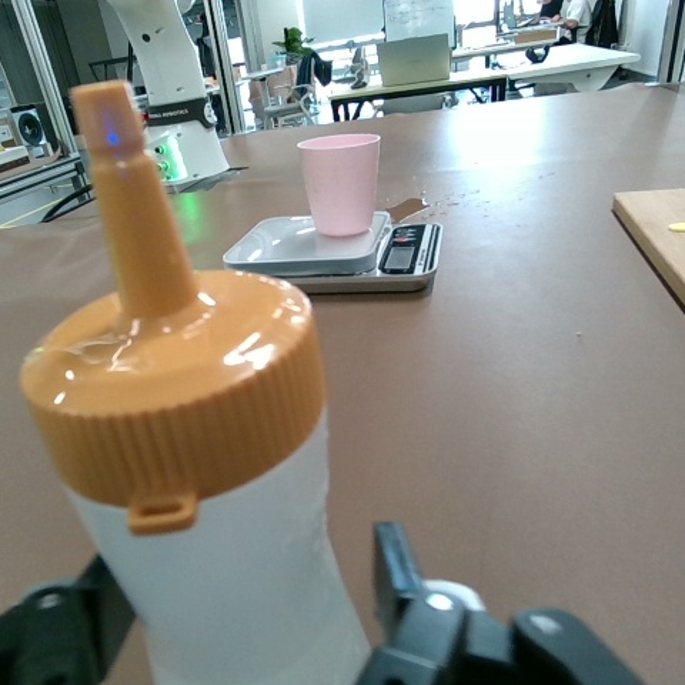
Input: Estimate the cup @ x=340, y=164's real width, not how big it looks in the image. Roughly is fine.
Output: About 6 cm.
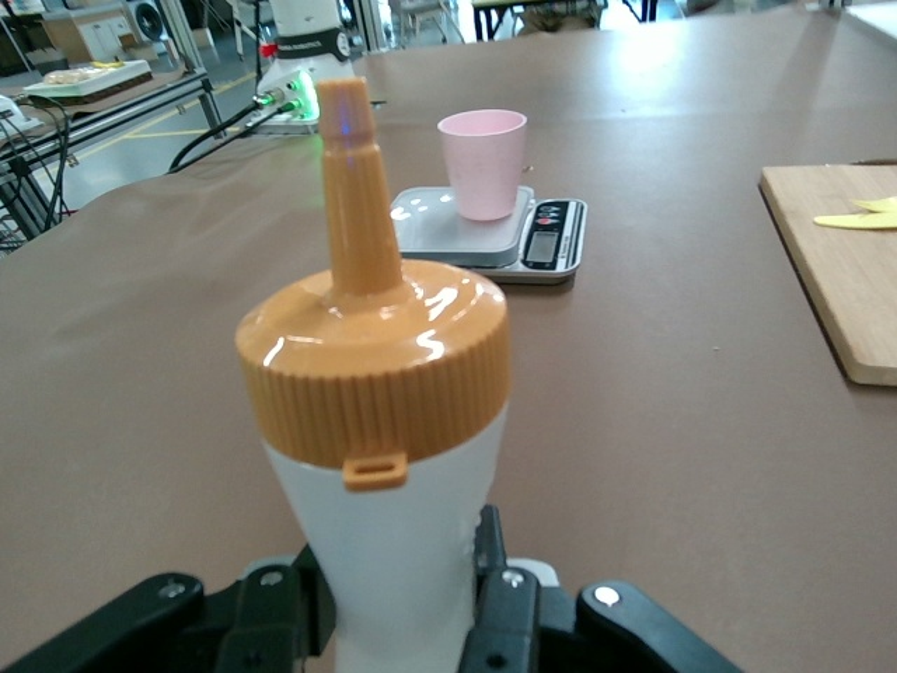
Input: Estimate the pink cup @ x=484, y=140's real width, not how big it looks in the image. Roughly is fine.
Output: About 7 cm.
